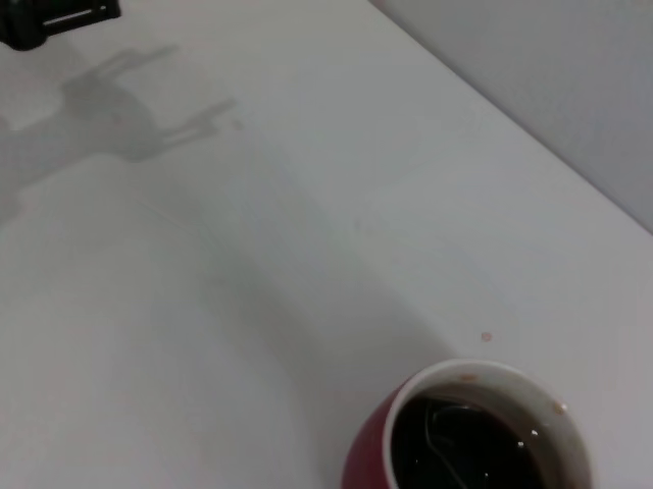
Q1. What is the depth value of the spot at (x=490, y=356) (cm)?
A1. It's about 34.3 cm away.

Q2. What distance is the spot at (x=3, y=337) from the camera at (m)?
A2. 0.313 m.

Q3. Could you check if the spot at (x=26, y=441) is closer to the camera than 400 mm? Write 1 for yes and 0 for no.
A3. 1

